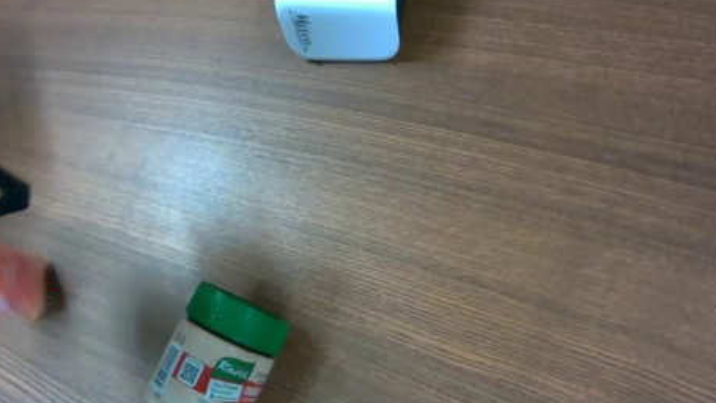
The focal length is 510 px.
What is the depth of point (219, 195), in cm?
40.6
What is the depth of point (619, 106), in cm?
33.0
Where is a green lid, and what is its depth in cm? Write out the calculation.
Pixel: (219, 310)
Edge pixels: (192, 297), (283, 343)
Size in the image = sqrt((283 - 192)**2 + (343 - 297)**2) = 102 px
True size ~ 6.3 cm
Distance = focal length * true size / size in the image = 510 * 6.3 / 102 = 31.5 cm
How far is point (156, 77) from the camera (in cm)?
46.0
